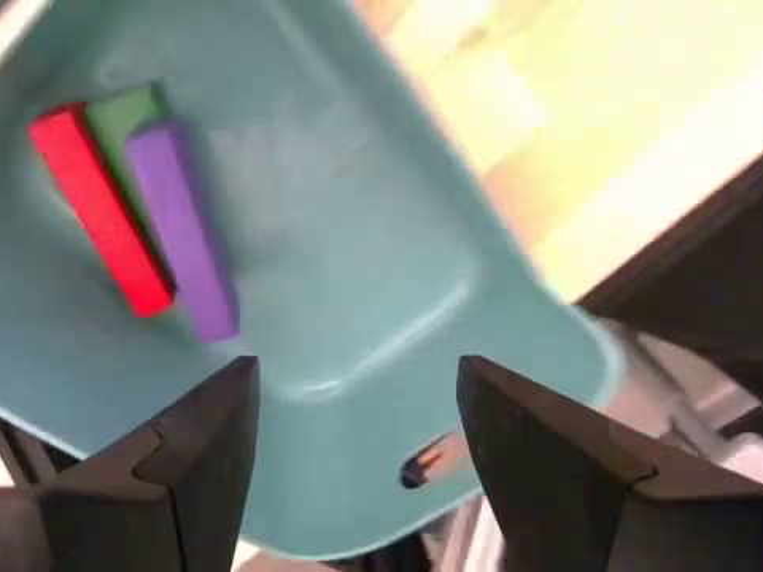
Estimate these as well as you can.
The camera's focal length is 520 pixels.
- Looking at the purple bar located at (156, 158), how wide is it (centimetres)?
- Looks like 1.6 cm.
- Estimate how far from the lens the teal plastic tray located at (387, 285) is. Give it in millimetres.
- Depth: 234 mm.
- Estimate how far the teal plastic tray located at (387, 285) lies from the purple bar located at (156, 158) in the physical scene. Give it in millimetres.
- About 121 mm, straight-line.
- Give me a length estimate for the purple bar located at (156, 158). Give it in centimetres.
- Roughly 7.7 cm at its longest.
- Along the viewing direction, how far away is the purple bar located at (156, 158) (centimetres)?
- Approximately 15.2 cm.
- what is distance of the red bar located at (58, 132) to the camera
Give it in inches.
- Its depth is about 6.2 in.
